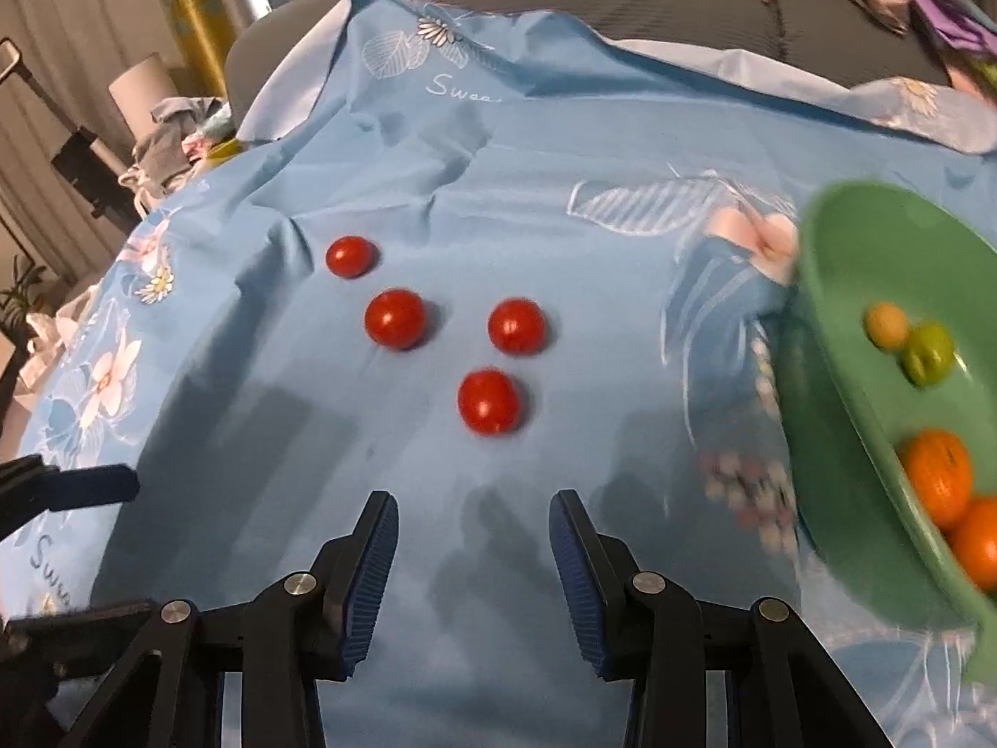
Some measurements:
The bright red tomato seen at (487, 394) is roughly 24 mm across.
